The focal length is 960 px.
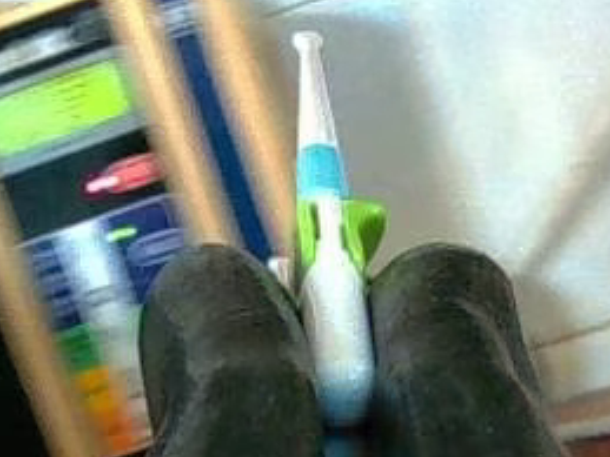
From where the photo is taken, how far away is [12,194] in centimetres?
39.6

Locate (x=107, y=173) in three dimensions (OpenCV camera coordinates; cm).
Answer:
(-8.4, -2.2, 39.7)

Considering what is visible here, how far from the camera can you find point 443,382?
7.4 cm

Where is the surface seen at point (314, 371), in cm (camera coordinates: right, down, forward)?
(0.1, 1.4, 8.9)

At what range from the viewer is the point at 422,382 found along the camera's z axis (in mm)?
75

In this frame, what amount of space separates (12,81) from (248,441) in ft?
1.156

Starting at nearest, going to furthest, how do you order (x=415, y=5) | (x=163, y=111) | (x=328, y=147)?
(x=328, y=147) → (x=163, y=111) → (x=415, y=5)

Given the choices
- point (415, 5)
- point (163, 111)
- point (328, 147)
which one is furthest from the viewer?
point (415, 5)

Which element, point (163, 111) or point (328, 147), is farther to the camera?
point (163, 111)

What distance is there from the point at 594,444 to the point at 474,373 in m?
0.465

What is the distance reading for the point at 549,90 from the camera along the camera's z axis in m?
0.572

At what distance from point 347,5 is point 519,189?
0.149 m

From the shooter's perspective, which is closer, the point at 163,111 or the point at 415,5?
the point at 163,111

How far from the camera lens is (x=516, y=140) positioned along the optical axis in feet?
1.882

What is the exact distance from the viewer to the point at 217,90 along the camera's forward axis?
1.312 ft

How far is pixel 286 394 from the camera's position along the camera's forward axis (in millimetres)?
76

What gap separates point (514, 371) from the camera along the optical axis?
0.080 metres

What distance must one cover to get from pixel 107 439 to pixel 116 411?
0.013m

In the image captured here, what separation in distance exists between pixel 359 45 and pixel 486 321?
19.46 inches

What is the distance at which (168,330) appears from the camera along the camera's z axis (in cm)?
9.4

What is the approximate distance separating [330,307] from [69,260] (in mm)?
319

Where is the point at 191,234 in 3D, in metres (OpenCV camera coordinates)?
(-0.049, 0.004, 0.402)
